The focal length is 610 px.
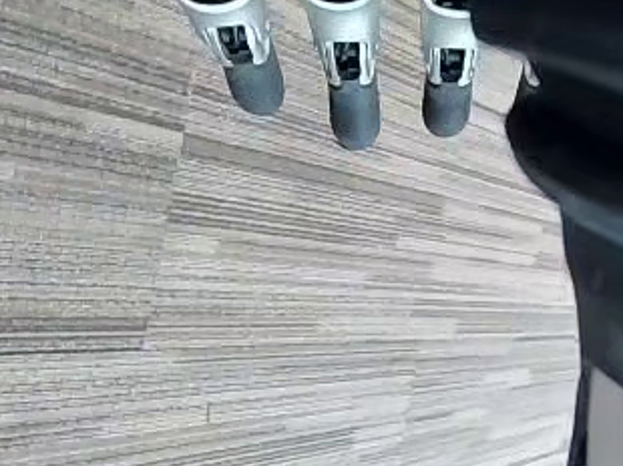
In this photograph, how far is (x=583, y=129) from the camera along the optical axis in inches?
2.51

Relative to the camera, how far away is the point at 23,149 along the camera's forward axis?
556 millimetres

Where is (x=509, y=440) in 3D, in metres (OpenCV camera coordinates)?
(0.383, 0.408, 1.136)

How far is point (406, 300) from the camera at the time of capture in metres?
0.880

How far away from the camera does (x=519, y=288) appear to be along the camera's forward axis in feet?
3.425

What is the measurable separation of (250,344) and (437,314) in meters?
0.321

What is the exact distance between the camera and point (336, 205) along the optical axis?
2.516 feet

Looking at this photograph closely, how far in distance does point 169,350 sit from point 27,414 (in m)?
0.133

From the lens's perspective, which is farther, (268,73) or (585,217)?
(268,73)

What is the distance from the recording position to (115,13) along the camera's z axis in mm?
566

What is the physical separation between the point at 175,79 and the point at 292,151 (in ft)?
0.506

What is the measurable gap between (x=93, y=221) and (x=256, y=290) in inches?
7.83

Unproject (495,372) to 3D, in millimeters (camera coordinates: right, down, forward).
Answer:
(331, 256, 1056)

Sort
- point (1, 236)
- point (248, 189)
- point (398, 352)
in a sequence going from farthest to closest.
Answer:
point (398, 352), point (248, 189), point (1, 236)

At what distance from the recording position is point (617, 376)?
78mm

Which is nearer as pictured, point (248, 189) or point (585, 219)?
point (585, 219)

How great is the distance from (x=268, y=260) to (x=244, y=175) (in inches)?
4.21

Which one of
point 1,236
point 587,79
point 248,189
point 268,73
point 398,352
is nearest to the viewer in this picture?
point 587,79

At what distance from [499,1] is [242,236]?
644 millimetres

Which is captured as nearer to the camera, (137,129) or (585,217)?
(585,217)

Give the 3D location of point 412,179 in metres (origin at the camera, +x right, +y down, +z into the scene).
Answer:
(0.142, -0.073, 0.833)

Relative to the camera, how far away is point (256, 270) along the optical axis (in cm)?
72.3

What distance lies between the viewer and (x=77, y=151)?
58.0 centimetres
